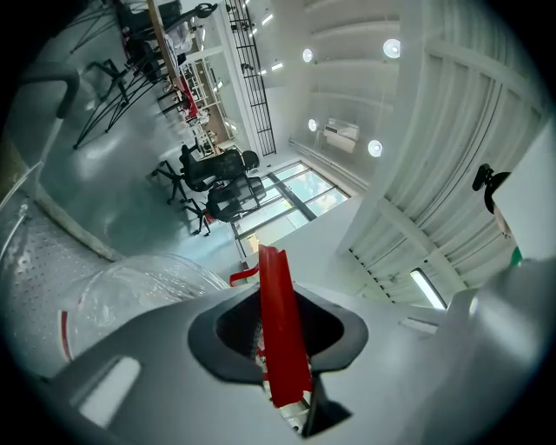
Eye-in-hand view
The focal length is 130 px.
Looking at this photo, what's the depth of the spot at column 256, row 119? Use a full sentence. The camera sees the spot at column 256, row 119 at a depth of 15.7 feet.
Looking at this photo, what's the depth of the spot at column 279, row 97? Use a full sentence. The camera sees the spot at column 279, row 97 at a depth of 14.5 feet.
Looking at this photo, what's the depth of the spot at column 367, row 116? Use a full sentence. The camera sees the spot at column 367, row 116 at a depth of 10.3 feet.
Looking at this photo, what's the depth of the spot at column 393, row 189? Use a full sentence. The camera sees the spot at column 393, row 189 at a depth of 4.6 feet.
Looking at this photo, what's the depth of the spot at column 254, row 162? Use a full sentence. The camera sees the spot at column 254, row 162 at a depth of 5.0 feet.
